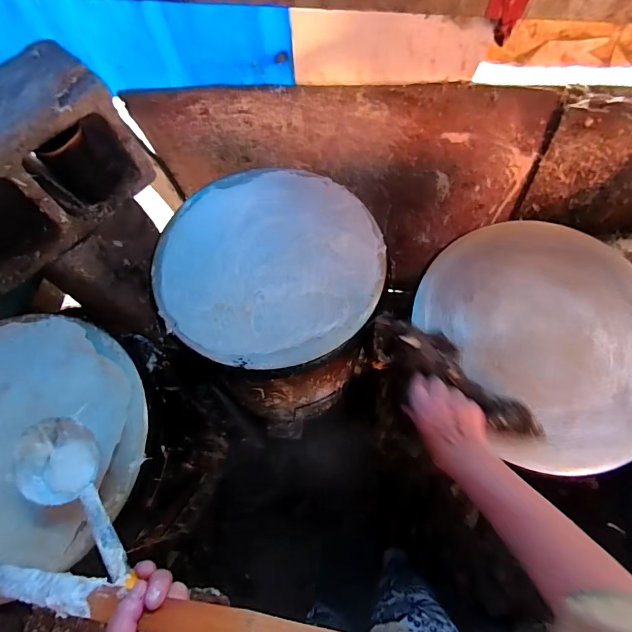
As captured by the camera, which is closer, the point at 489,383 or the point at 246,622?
the point at 246,622

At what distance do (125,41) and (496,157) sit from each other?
0.740m

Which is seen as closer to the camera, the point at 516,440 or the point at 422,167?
the point at 516,440

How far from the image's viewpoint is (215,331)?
0.580 m

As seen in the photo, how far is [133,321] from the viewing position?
0.904 metres

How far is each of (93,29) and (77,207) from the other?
318 mm

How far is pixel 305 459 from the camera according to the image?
1.269 m

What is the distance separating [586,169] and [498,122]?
0.665ft

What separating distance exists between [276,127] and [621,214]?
77.9cm

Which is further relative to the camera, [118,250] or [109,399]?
[118,250]

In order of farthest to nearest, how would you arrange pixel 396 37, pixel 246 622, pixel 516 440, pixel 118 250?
pixel 118 250 > pixel 396 37 > pixel 516 440 > pixel 246 622

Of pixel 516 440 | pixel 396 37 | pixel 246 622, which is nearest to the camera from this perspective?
pixel 246 622

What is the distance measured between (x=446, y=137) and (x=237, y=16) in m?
0.428

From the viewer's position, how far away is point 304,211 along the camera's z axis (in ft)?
2.175

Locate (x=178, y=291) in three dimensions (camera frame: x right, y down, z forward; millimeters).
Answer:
(-216, -37, 611)

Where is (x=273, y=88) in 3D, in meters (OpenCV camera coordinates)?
(-0.080, -0.425, 0.755)

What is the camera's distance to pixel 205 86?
0.775 m

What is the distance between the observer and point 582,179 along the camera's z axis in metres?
0.793

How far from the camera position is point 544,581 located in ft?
1.166

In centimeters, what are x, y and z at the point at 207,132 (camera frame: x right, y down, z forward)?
(-23.5, -39.7, 86.5)

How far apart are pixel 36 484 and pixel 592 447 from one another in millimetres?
696

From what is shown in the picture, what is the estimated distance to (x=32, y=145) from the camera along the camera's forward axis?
0.589 meters

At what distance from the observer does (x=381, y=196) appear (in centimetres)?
97.1
